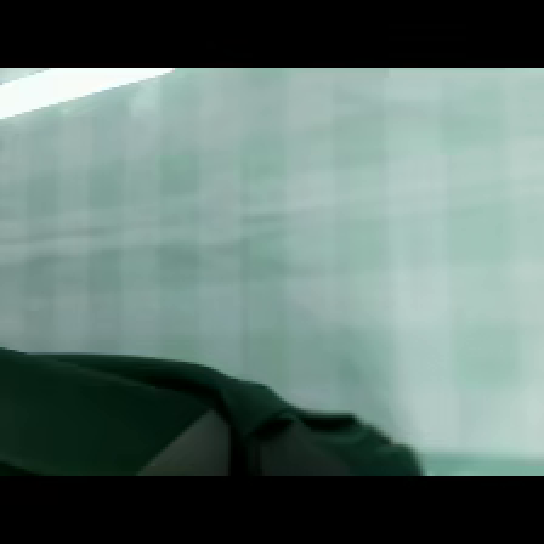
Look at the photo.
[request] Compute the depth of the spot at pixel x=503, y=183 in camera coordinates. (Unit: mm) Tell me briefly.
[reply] The camera is 371 mm from the spot at pixel x=503, y=183.
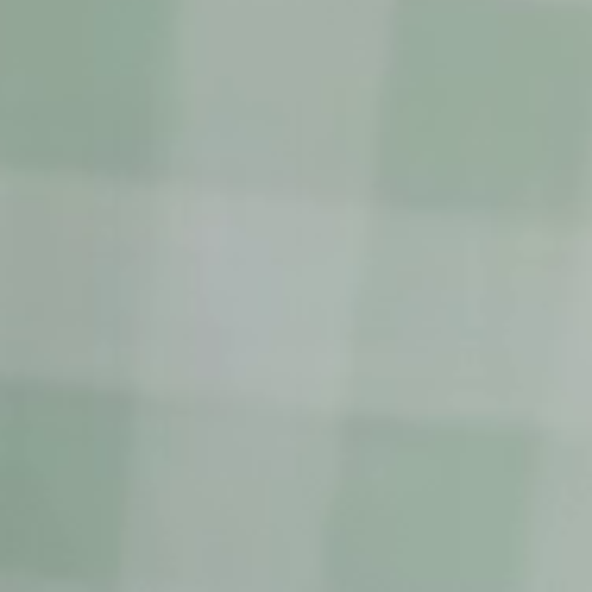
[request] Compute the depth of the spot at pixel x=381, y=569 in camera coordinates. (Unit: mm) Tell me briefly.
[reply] The camera is 296 mm from the spot at pixel x=381, y=569.
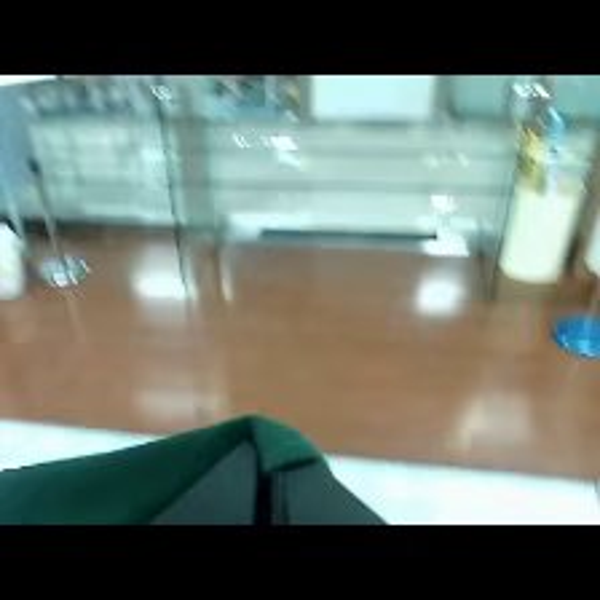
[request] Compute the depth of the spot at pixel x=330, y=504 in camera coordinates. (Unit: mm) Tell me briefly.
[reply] The camera is 140 mm from the spot at pixel x=330, y=504.
